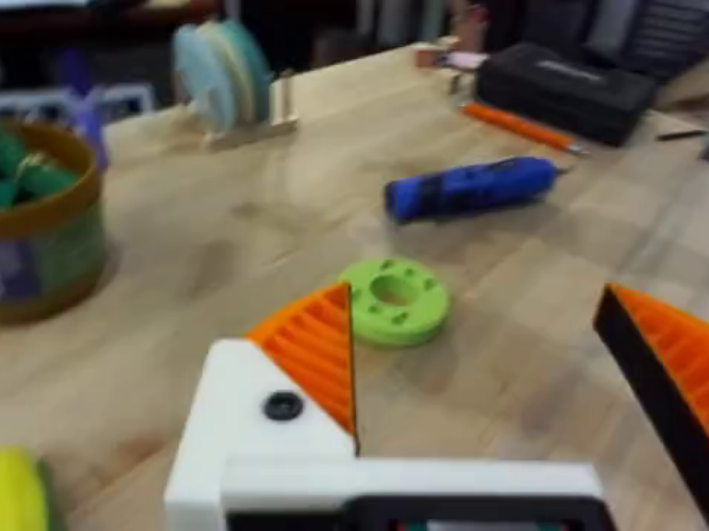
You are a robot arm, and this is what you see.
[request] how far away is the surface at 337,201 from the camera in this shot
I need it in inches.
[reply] around 21.9 inches
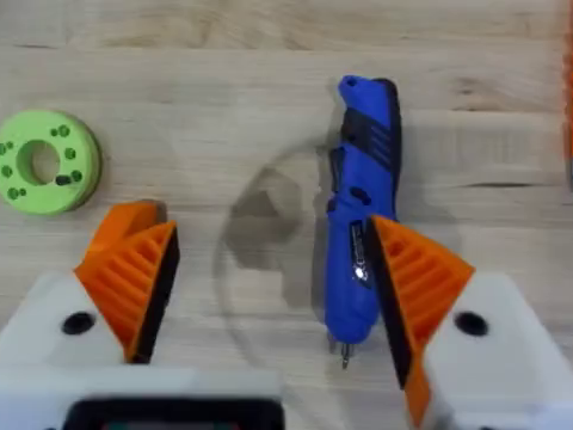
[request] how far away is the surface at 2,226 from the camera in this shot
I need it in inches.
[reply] around 14.8 inches
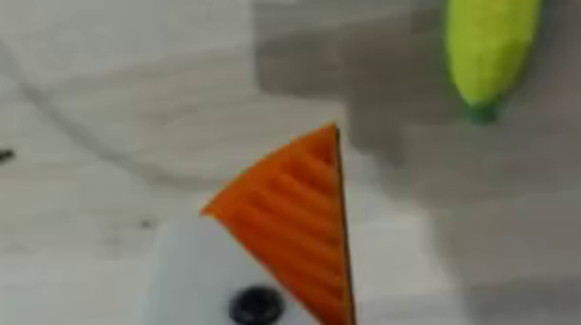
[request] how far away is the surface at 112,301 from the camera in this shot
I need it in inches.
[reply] around 13.6 inches
